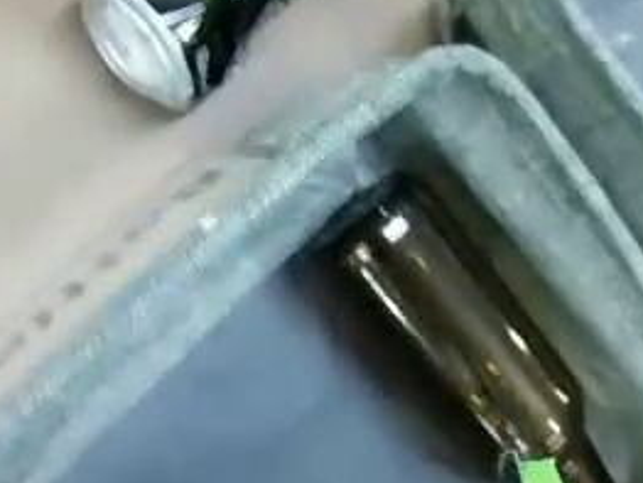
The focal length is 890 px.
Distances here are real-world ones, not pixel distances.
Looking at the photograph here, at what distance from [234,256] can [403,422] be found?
94 millimetres

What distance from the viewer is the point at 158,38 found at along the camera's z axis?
281mm

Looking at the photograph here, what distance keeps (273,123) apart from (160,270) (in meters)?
0.116

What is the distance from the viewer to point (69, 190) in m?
0.315

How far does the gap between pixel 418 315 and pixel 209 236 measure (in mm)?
102

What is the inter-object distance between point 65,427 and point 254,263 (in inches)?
3.59

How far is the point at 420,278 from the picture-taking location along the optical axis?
0.315m

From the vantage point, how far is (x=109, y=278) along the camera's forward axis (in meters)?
0.260

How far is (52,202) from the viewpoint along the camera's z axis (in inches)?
12.31

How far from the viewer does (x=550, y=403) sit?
0.326m

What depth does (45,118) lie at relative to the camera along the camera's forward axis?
1.035 ft

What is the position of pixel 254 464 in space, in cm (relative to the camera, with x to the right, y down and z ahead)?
(-2.4, 8.2, 32.0)

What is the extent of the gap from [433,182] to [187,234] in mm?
113

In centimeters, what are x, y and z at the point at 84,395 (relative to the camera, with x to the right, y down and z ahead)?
(-8.1, 5.4, 29.7)

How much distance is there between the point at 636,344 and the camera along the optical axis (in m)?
0.326

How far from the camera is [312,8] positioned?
36.3 centimetres

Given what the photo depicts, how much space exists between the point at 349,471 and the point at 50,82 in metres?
0.186

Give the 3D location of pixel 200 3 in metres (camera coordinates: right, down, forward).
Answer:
(-0.039, -0.080, 0.288)
